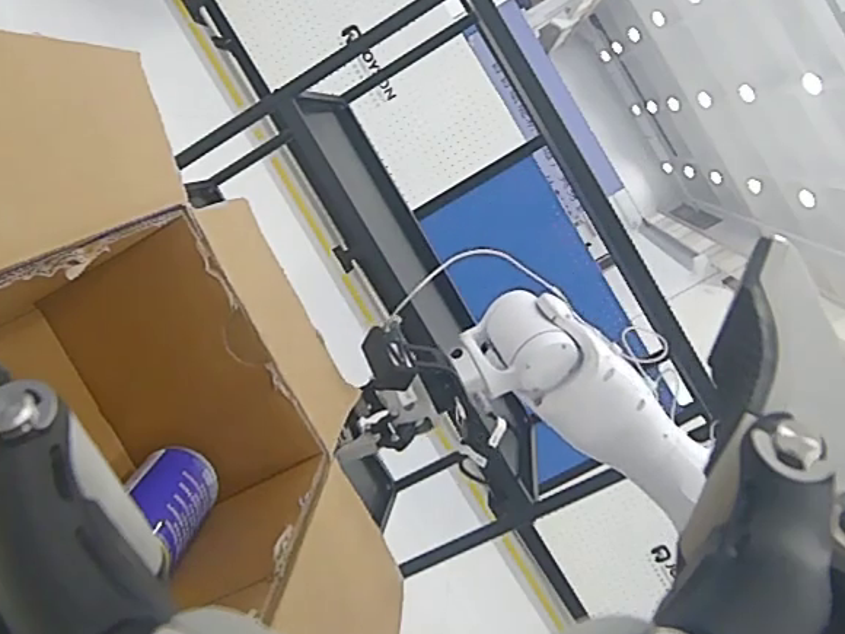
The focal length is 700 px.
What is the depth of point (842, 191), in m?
6.390
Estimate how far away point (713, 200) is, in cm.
669.5
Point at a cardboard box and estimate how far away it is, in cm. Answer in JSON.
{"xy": [19, 169], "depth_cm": 34.9}
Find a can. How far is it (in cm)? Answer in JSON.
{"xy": [174, 490], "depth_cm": 50.1}
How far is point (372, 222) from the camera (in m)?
1.068
